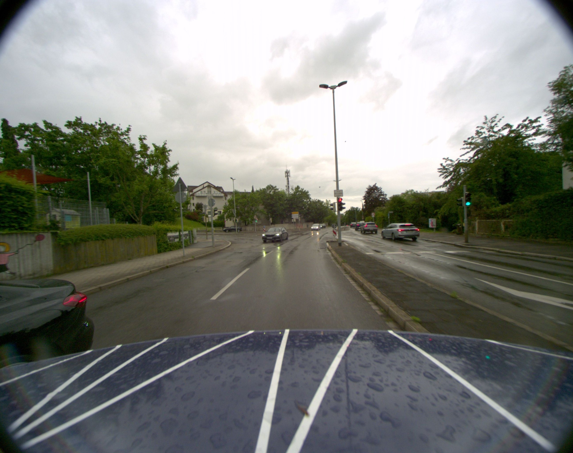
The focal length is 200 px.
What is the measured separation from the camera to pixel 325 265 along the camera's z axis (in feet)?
27.2

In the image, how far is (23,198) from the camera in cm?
690

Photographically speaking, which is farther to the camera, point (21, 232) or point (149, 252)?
point (149, 252)

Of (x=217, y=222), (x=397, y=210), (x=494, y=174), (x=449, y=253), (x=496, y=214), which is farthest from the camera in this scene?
(x=217, y=222)

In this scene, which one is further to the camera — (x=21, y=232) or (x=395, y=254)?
(x=395, y=254)

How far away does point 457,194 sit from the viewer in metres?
20.9

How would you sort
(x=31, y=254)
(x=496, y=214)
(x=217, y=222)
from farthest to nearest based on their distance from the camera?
(x=217, y=222) → (x=496, y=214) → (x=31, y=254)

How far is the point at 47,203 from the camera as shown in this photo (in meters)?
8.31

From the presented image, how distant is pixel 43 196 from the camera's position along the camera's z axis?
24.2 feet

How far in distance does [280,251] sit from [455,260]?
8.84 m

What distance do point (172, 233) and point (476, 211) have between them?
23.3 m

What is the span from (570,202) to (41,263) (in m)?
21.7

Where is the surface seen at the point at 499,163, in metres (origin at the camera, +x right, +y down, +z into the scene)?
(18.51, -5.72, 17.58)

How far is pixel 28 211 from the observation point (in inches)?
276

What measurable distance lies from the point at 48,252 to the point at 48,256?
0.13 m

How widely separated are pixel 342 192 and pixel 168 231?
38.1 feet

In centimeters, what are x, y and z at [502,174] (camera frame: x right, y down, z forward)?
(1885, -476, 1769)

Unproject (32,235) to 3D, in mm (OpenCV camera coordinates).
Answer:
(-8959, 252, 7060)

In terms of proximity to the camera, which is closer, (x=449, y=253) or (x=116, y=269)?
(x=116, y=269)

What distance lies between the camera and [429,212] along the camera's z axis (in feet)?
123

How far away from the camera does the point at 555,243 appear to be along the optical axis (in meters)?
10.2

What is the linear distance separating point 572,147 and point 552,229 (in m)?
4.50

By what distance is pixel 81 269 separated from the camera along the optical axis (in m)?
7.67
